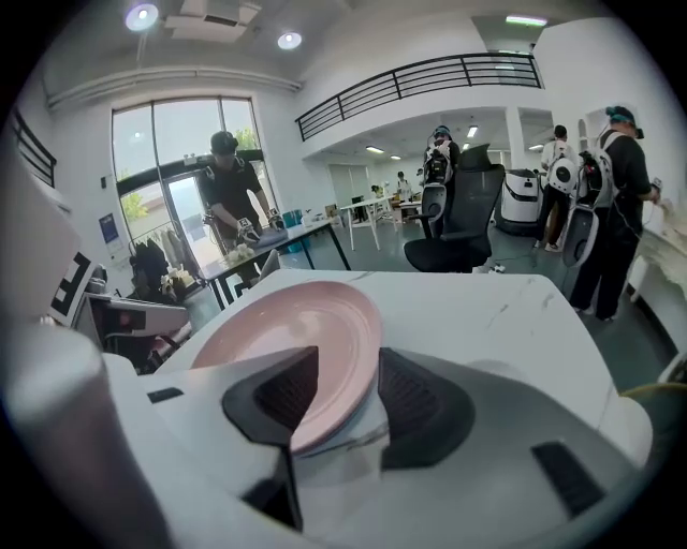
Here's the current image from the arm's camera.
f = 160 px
Depth to pixel (353, 146), please. Answer in centimetres. Answer: 433.5
depth from camera for pixel (377, 322)
Answer in centimetres. Answer: 18.5
What's the camera's distance to pixel (352, 173)? Answer in centimetres. Answer: 583.8
